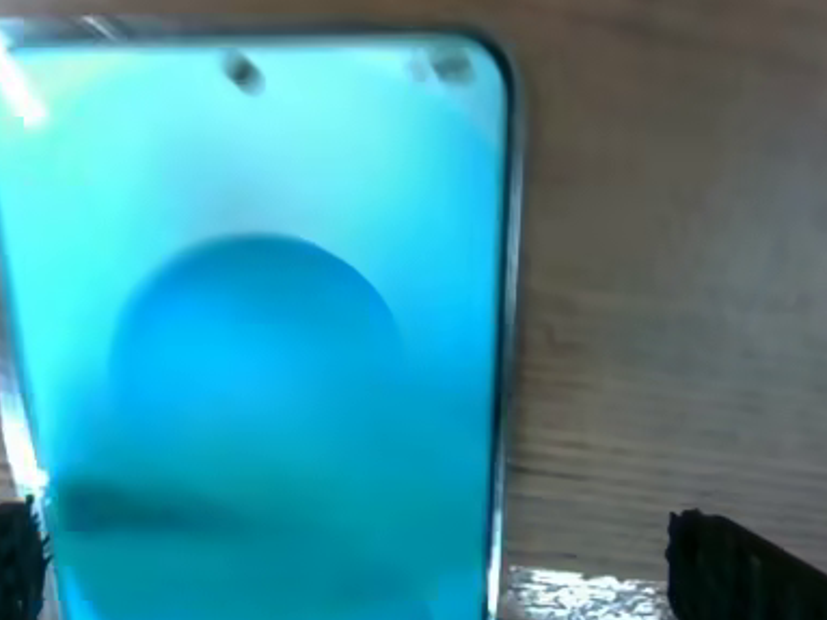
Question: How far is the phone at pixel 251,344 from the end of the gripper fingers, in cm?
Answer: 3.2 cm

